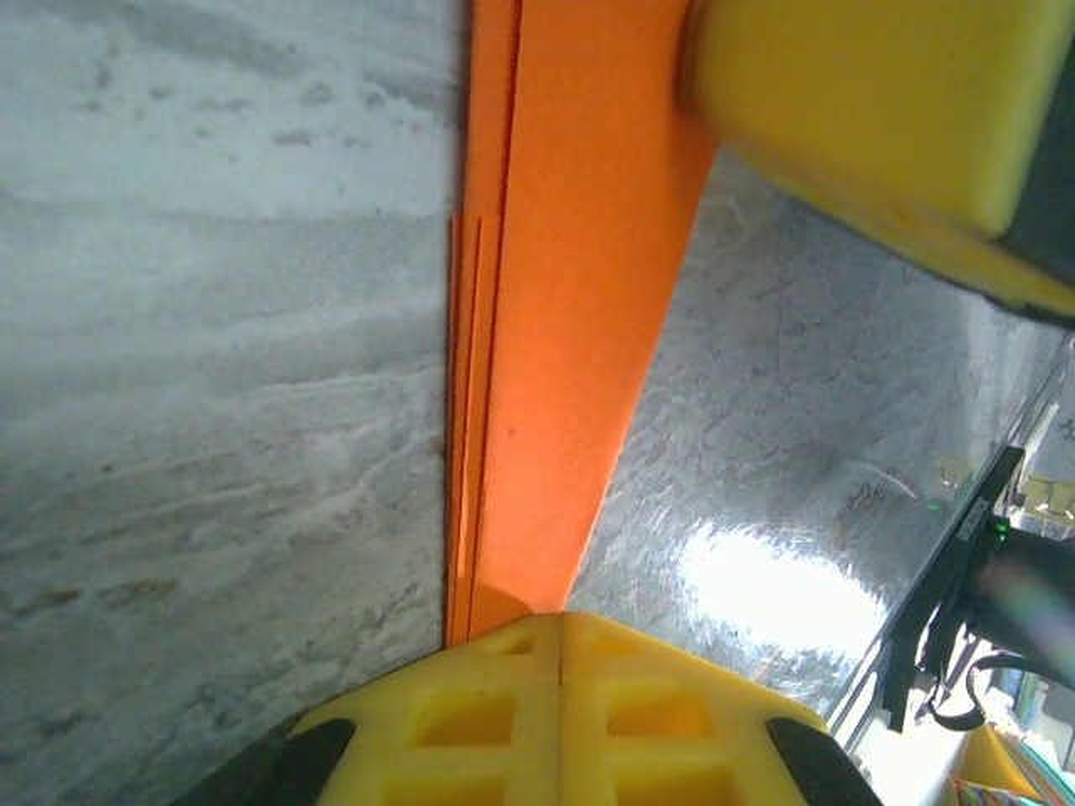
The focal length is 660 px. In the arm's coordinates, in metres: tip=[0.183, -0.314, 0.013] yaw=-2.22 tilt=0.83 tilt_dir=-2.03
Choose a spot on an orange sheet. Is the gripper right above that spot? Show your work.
Orange sheet: pixel (588, 163)
Going straight down, the gripper lands at: (542, 644)
Offset right in the image ≈ 0.004 m
Offset up in the image ≈ 0.064 m
Image right, in the arm's axes = (cos(yaw), sin(yaw)) = (cos(-2.22), sin(-2.22)) = (-0.605, -0.797)
Image up, in the arm's axes = (-sin(yaw), cos(yaw)) = (0.797, -0.605)
Move = offset right × image right + offset up × image up = 0.004 × (-0.605, -0.797) + 0.064 × (0.797, -0.605) = (0.049, -0.042) m
Goal = tip + move = (0.183, -0.314) + (0.049, -0.042) = (0.232, -0.356) m
Length of the move = √(0.049² + (-0.042)²) = 0.065 m
Lined up (within 0.02 m)? 0.065 ≥ 0.02, so no
